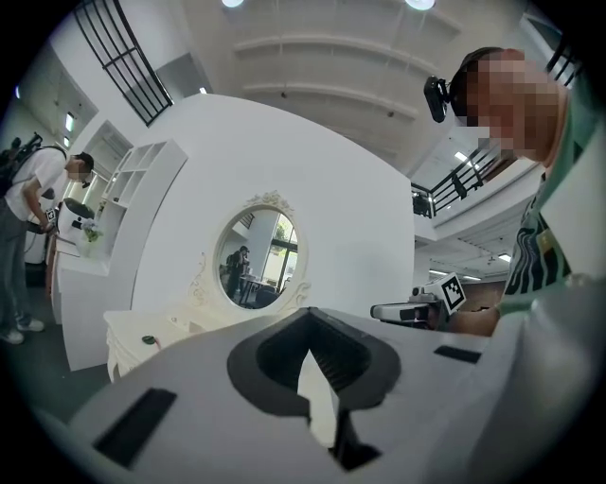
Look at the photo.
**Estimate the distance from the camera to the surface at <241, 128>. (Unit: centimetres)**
Roughly 103.8 cm

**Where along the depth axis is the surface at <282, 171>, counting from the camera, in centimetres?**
Roughly 88.2 cm

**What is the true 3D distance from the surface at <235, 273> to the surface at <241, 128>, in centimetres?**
Roughly 125.3 cm

